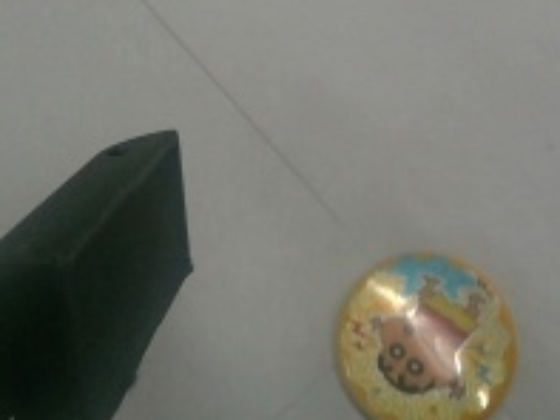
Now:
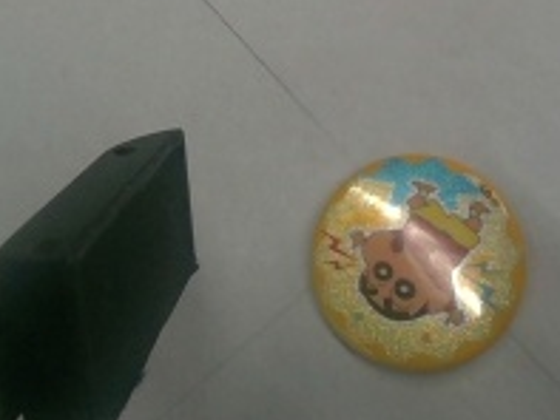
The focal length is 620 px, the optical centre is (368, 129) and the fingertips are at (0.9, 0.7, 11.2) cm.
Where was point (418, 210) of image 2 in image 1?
[426, 299]
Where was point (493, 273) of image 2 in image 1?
[488, 354]
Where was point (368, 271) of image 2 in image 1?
[384, 350]
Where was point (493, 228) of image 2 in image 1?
[488, 316]
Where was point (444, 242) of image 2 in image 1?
[448, 327]
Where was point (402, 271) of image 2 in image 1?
[412, 351]
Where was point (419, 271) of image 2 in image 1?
[427, 351]
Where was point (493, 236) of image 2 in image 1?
[488, 323]
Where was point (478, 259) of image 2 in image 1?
[476, 342]
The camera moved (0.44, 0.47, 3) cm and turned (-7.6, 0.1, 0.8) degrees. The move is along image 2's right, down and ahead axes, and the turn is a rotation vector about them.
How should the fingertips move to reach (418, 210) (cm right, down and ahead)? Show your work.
Match in image 1: (426, 299)
Lens distortion: small
Without the rotation = (426, 299) rotated by (7.6, -0.1, -0.8) degrees = (425, 212)
Disparity in x = 425 − 418 = 7 px, too small to triangulate
Depth ≈ 12.8 cm
Right of the camera = (x − centre x) × depth / focal length = (418 − 368) × 12.8 / 620 = 1.0 cm
Down from the camera = (y − centre y) × depth / focal length = (210 − 129) × 12.8 / 620 = 1.7 cm
Offset = (right, down, depth) − fingertips = (1.0, 1.7, 12.8) − (0.9, 0.7, 11.2) = (0.1, 1.0, 1.6) cm
Between the fingers? maybe
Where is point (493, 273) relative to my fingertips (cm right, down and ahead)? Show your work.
Match in image 1: (488, 354)
Lens distortion: small, but the shift is too small to rely on once the turn is undone
Depth ≈ 12.5 cm
Right of the camera = (x − centre x) × depth / focal length = (493 − 368) × 12.5 / 620 = 2.5 cm
Down from the camera = (y − centre y) × depth / focal length = (273 − 129) × 12.5 / 620 = 2.9 cm
Offset = (right, down, depth) − fingertips = (2.5, 2.9, 12.5) − (0.9, 0.7, 11.2) = (1.6, 2.2, 1.3) cm
Between the fingers? no
